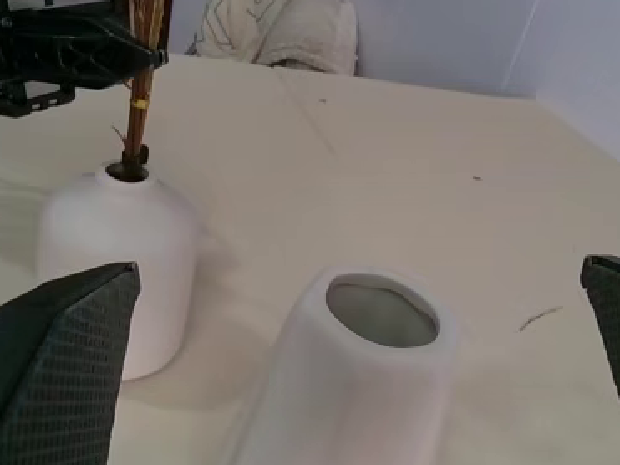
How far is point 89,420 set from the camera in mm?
82

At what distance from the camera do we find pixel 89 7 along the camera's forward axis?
0.293 metres

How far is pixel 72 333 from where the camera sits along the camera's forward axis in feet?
0.253

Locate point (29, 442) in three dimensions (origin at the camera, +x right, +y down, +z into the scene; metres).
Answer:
(-0.028, 0.021, 0.065)

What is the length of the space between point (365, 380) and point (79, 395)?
0.105m

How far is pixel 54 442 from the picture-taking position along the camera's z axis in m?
0.071

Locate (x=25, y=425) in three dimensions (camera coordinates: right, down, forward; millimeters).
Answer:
(-28, 19, 65)

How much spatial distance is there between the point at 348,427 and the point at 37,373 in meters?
0.122

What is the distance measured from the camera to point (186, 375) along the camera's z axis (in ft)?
1.154

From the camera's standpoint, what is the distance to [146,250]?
0.292m

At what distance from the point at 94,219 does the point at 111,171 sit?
0.027m

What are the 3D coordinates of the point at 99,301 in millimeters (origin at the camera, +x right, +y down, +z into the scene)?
(-28, 9, 87)

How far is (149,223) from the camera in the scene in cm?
29.3

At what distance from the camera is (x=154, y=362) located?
335mm

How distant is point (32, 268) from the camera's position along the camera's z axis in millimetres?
400
